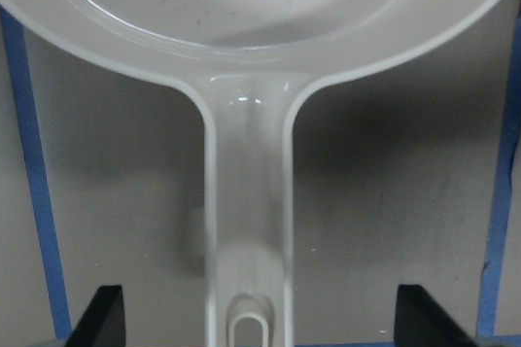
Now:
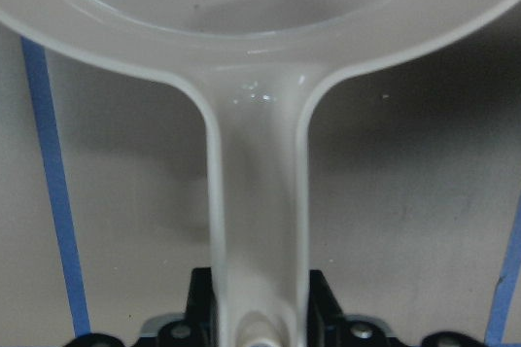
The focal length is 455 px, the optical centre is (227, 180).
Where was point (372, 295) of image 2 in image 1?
[357, 286]
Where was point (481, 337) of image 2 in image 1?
[472, 329]
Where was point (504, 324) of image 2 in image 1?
[495, 314]
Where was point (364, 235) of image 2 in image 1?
[345, 222]
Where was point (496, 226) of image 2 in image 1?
[474, 209]
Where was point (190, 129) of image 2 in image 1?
[167, 118]
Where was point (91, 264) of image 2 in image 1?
[73, 261]
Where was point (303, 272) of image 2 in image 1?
moved
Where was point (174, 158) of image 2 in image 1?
[153, 148]
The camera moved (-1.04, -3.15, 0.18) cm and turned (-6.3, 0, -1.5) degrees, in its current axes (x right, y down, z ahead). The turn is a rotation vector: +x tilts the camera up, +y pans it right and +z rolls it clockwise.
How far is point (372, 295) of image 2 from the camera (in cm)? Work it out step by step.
Match in image 1: (357, 286)
Lens distortion: small
Without the rotation = (357, 286) rotated by (6.3, 0, 1.5) degrees = (352, 238)
Parallax in y = 238 − 295 = -57 px
Pixels from centre = 238 − 180 = 58 px
Depth = (focal length × move down − pixels from centre × move ahead) / parallax = (455 × (-3.15) − 58 × 0.18) / (-57) = (-1433.25 − 10.44) / (-57) = -1443.69 / (-57) = 25.3 cm
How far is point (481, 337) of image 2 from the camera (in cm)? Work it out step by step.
Match in image 1: (472, 329)
Lens distortion: small
Without the rotation = (472, 329) rotated by (6.3, 0, 1.5) degrees = (461, 281)
Parallax in y = 281 − 337 = -56 px
Pixels from centre = 281 − 180 = 101 px
Depth = (focal length × move down − pixels from centre × move ahead) / parallax = (455 × (-3.15) − 101 × 0.18) / (-56) = (-1433.25 − 18.18) / (-56) = -1451.43 / (-56) = 25.9 cm
